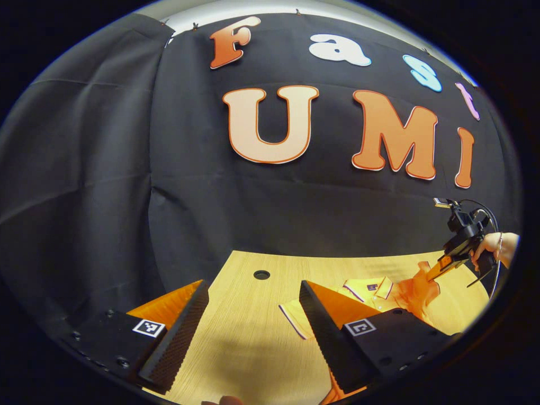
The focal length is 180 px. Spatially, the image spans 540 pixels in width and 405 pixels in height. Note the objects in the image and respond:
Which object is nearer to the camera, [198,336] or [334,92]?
[198,336]

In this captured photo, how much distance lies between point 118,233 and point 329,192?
0.746 meters

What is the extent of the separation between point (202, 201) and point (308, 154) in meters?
0.430

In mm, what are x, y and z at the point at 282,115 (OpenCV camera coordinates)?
(50, -340, 556)

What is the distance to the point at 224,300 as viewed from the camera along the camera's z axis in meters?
0.444

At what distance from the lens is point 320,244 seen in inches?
26.63

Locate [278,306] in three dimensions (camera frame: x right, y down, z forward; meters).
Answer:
(0.031, 0.336, 0.434)

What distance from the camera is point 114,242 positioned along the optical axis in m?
0.415

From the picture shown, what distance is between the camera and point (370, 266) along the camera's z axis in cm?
59.9

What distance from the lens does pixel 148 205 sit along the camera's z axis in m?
0.583

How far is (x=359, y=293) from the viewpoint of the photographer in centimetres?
44.9

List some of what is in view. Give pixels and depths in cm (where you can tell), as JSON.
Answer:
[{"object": "shirt", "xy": [371, 289], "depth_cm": 45.9}, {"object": "table", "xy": [252, 349]}]

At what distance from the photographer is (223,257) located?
724 mm

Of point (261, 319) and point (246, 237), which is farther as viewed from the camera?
point (246, 237)

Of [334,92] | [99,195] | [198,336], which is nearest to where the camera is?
[198,336]

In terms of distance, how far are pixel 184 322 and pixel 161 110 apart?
2.538 feet

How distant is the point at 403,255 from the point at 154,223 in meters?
1.106

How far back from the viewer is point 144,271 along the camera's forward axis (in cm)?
52.6
